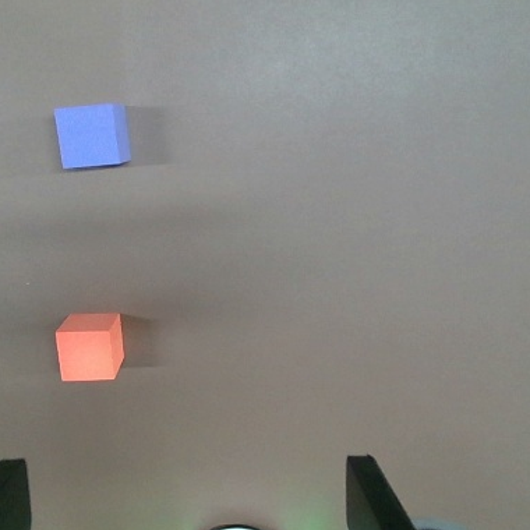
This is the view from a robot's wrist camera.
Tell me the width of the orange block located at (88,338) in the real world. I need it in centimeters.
approx. 7.2 centimeters

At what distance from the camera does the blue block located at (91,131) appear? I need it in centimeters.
approx. 54.4 centimeters

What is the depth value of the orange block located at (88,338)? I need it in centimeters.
approx. 60.6 centimeters

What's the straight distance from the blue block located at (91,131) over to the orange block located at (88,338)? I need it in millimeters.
approx. 226 millimeters

